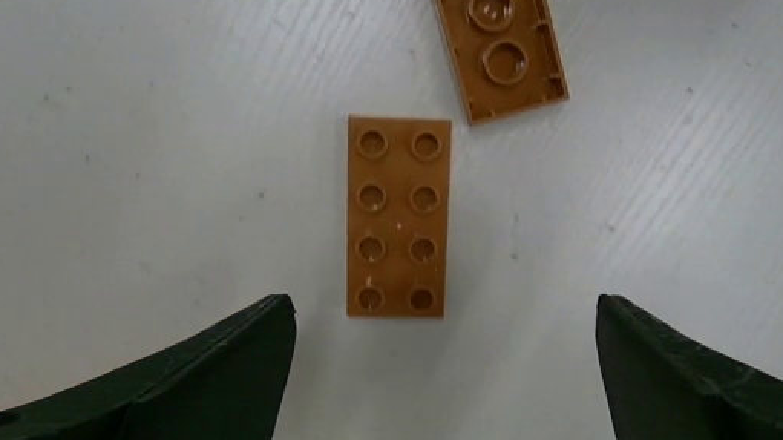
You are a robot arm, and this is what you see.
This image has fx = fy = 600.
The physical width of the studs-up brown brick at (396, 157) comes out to 0.030 metres.
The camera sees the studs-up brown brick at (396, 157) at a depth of 0.181 metres.
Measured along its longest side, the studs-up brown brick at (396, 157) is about 0.062 metres.
